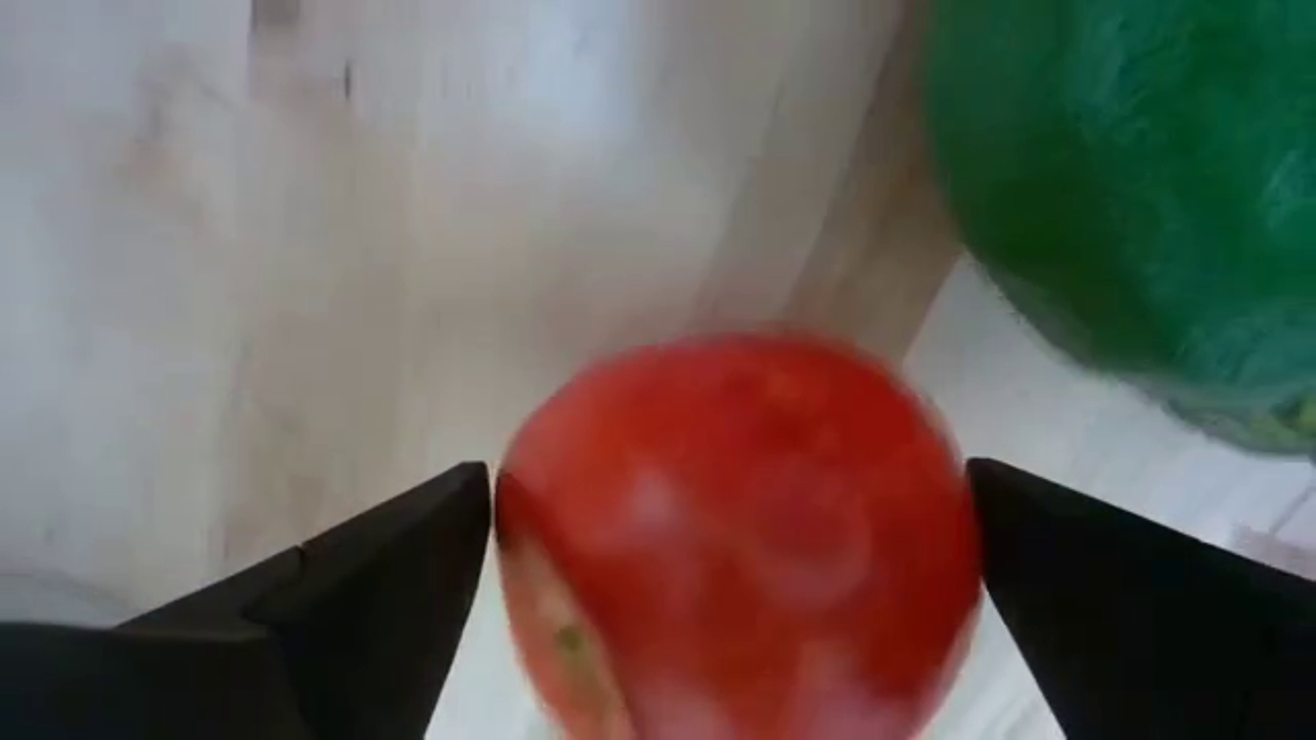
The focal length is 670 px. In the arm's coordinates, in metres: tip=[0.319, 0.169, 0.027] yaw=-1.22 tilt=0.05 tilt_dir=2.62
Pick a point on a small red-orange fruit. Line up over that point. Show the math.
Small red-orange fruit: pixel (739, 539)
Going straight down, the gripper lands at: (725, 493)
Error right in the picture ≈ 0.000 m
Error up in the picture ≈ 0.009 m, ignoring height (the point only appears below the landing spot because of the viewpoint)
Picture right, in the arm's axes = (cos(yaw), sin(yaw)) = (cos(-1.22), sin(-1.22)) = (0.344, -0.939)
Picture up, in the arm's axes = (-sin(yaw), cos(yaw)) = (0.939, 0.344)
Move = error right × picture right + error up × picture up = 0.000 × (0.344, -0.939) + 0.009 × (0.939, 0.344) = (0.008, 0.003) m
Goal = tip + move = (0.319, 0.169) + (0.008, 0.003) = (0.327, 0.172) m
Distance to move = √(0.008² + 0.003²) = 0.009 m
Lined up before the move (within 0.02 m)? 0.009 < 0.02, so yes
